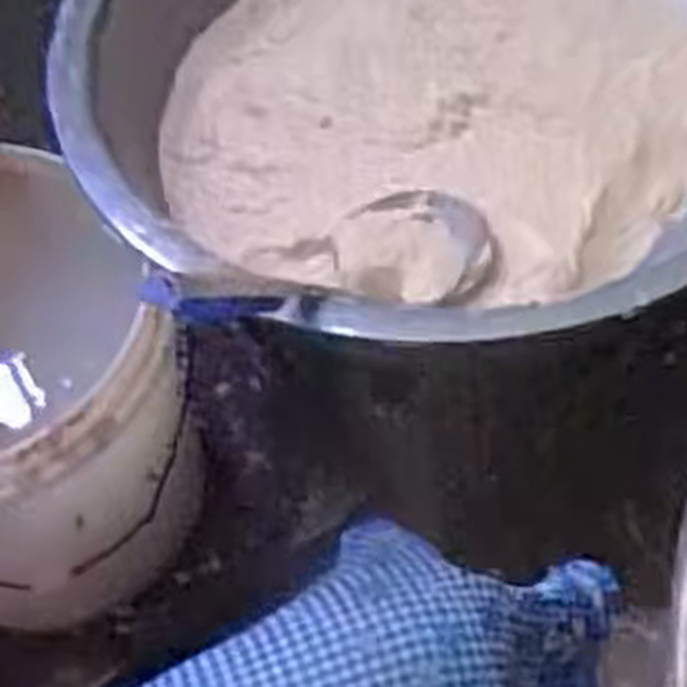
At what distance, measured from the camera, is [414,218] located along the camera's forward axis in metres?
0.940

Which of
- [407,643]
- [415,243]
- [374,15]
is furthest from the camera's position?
[374,15]

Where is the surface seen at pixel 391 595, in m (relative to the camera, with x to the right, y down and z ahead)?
(0.021, 0.111, 0.572)

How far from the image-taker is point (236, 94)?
101.5 cm

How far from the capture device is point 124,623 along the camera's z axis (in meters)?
0.978

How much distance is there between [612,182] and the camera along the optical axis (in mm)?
960

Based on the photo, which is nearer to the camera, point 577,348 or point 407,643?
point 407,643

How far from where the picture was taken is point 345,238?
94.0 cm

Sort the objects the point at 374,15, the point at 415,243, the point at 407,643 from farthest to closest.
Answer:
the point at 374,15 → the point at 415,243 → the point at 407,643

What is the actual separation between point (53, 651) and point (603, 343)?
46.3cm

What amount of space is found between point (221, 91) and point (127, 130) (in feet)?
0.349

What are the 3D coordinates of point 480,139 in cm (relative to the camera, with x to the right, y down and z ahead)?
(10.6, -15.7, 100.0)

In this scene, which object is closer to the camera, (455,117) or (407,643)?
(407,643)

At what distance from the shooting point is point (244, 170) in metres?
0.992

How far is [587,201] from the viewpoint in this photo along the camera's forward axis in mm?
961

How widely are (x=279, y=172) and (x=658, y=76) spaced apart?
12.02 inches

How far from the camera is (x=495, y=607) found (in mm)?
578

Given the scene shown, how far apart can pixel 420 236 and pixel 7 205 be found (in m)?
0.294

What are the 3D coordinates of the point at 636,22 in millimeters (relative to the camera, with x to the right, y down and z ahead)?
(240, -262, 1060)

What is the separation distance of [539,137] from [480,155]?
0.155 feet

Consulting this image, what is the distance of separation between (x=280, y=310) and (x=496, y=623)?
0.785 ft

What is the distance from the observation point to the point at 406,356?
1008 mm
